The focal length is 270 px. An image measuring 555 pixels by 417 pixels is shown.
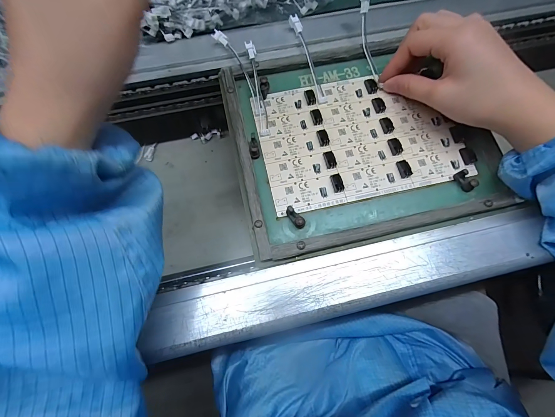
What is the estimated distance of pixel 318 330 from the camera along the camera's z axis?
40.1 cm

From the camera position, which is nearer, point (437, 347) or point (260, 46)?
point (260, 46)

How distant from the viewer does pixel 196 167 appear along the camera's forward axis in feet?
1.215

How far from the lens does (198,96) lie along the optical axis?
31.3 cm

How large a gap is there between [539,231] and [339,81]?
0.228 metres

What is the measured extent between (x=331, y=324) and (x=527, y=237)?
25.8 cm

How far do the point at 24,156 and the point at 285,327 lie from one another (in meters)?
0.186

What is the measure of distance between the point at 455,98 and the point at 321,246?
16.6 cm

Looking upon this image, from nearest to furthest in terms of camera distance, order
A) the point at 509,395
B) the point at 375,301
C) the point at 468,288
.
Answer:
the point at 375,301 → the point at 509,395 → the point at 468,288

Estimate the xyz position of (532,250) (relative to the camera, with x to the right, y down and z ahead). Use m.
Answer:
(0.214, 0.035, 0.229)

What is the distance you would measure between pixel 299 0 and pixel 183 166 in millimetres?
241

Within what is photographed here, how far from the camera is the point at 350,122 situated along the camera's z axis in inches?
10.76

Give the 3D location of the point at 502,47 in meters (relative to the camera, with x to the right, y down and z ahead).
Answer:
(0.174, -0.124, 0.211)

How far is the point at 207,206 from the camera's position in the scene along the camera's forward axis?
1.175 ft

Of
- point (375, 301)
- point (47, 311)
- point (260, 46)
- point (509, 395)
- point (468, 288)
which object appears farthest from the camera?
point (468, 288)

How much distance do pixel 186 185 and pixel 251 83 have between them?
0.529 feet

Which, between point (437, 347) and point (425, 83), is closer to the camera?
point (425, 83)

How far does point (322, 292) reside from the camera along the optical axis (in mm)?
217

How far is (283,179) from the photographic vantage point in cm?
25.5

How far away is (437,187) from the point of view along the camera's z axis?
25.7cm

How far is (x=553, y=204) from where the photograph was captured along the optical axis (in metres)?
0.211

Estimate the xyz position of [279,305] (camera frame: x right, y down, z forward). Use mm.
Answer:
(2, 76, 213)

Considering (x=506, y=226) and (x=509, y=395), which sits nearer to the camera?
(x=506, y=226)
